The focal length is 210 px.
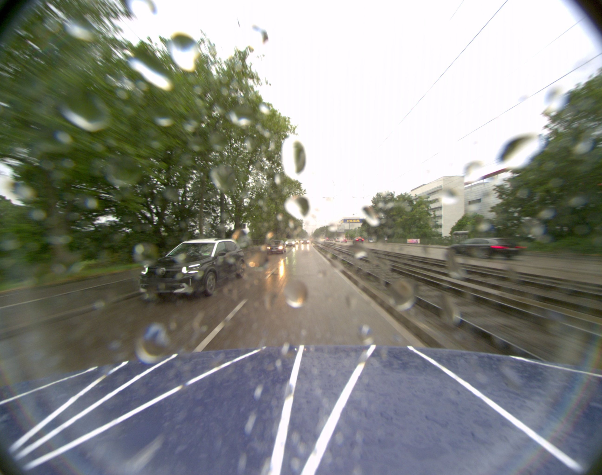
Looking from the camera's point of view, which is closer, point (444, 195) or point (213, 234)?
point (213, 234)

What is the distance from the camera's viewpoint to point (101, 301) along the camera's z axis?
18.7 feet

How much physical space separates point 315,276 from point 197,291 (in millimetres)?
5007

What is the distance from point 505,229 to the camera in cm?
2490

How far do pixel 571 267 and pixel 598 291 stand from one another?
8619mm

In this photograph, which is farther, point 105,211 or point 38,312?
point 105,211

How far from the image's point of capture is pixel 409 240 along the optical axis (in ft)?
146

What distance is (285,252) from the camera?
23.4m

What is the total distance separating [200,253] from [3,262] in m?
12.2

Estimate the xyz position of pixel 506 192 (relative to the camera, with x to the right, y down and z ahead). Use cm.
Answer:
(2415, -557, 2495)

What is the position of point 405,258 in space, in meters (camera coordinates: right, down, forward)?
(8.04, 1.49, 16.52)

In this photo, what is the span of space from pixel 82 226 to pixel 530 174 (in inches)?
1519

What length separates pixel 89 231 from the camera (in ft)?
57.8

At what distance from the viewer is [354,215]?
59.4 metres

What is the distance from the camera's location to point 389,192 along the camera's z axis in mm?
65281

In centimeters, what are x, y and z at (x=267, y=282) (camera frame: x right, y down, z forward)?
(-136, 165, 826)

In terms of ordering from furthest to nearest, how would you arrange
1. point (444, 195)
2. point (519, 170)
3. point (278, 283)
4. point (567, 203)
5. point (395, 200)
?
1. point (444, 195)
2. point (395, 200)
3. point (519, 170)
4. point (567, 203)
5. point (278, 283)

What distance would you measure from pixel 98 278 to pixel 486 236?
36078mm

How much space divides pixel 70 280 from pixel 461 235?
219 ft

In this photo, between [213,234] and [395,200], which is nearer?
[213,234]

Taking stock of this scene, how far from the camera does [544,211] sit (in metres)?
18.8

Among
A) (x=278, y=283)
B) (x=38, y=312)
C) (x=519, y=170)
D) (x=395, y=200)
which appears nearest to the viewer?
(x=38, y=312)

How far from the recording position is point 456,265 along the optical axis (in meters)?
11.2
